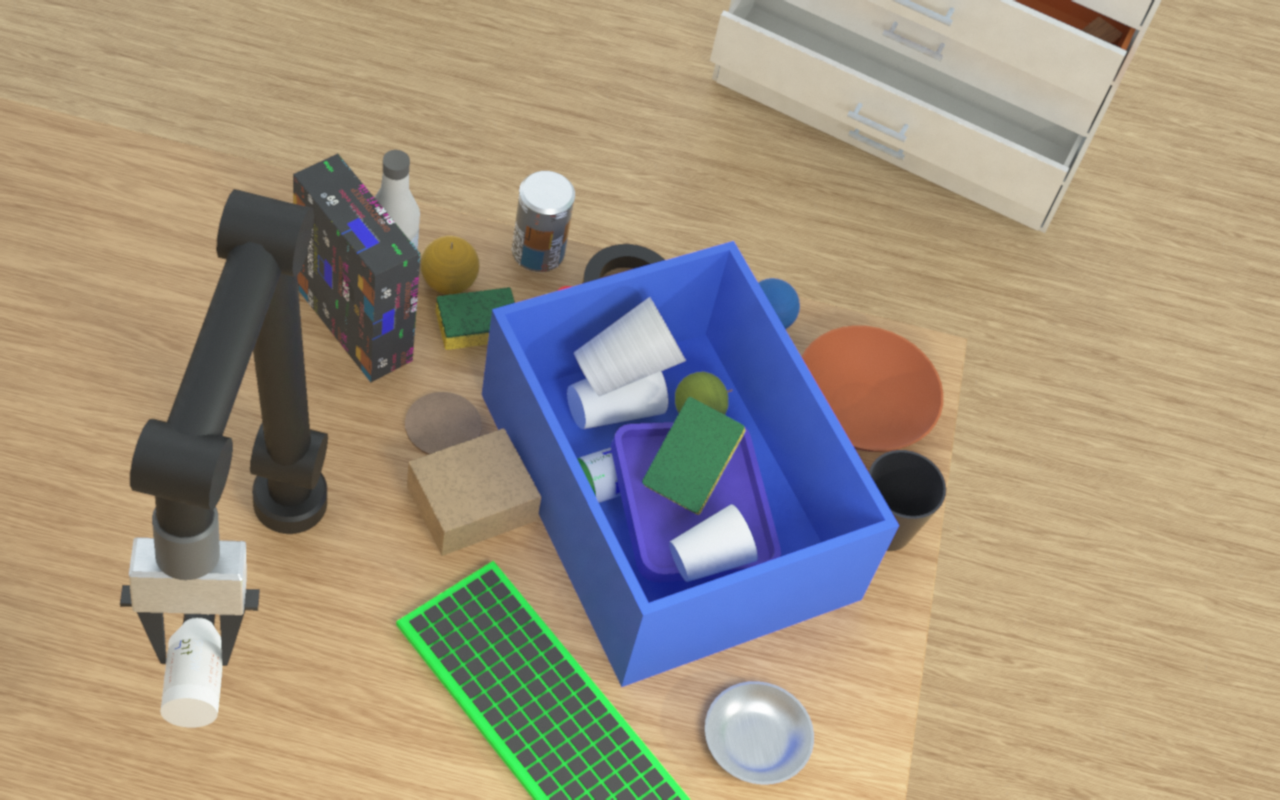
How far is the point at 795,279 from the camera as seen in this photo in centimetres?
329.1

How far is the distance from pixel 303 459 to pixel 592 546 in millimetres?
317

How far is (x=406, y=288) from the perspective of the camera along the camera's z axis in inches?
85.04

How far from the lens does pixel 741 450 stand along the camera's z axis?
223.0 cm

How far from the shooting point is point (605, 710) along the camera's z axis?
206.5 cm

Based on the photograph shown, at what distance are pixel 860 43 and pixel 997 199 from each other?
361 millimetres

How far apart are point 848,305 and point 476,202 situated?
0.65m

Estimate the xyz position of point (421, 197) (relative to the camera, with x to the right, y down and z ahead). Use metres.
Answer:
(-0.367, -0.340, 3.277)

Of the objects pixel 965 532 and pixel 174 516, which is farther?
pixel 965 532

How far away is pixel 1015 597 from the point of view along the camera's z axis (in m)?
3.01

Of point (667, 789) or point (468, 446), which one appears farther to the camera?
point (468, 446)

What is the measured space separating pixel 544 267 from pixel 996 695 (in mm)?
1030

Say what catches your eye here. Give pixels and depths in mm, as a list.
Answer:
- coaster (441, 422): 2249 mm
- can (542, 221): 2305 mm

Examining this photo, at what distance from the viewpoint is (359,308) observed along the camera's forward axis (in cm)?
218.4

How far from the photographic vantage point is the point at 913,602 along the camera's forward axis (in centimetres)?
220.9

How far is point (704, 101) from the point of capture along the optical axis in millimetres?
3485

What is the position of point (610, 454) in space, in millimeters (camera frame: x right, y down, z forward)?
(-33, 61, 2195)

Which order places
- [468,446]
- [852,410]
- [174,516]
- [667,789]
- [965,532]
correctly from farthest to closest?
[965,532] > [852,410] > [468,446] > [667,789] > [174,516]
